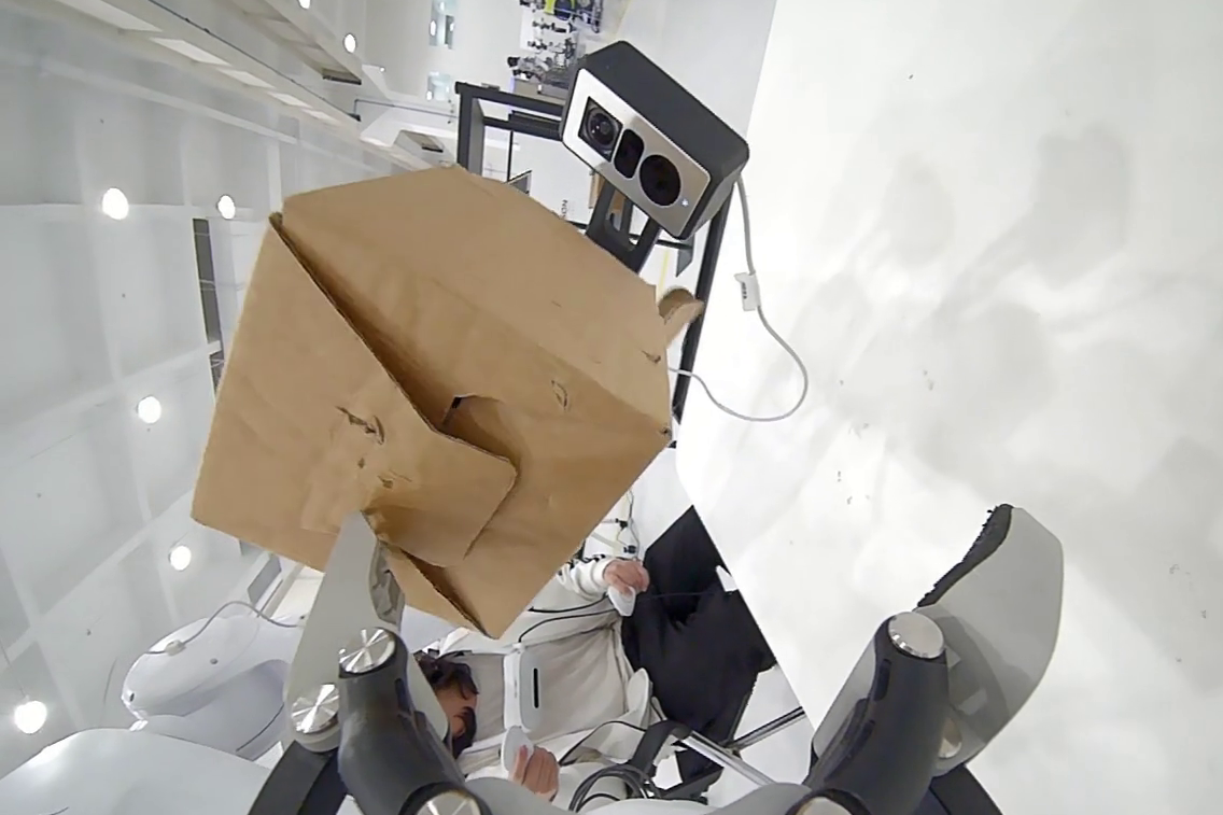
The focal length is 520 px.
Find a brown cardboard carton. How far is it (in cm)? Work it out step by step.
Pixel: (443, 363)
Endpoints: (243, 311), (643, 468)
Size in pixels = √((643 - 243)² + (468 - 311)²) = 430 px
Physical size ≈ 7.9 cm
Distance = focal length · physical size / size in pixels = 520 · 7.9 / 430 = 9.6 cm
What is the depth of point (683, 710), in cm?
92.2
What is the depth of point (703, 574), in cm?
99.7
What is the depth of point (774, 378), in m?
0.475
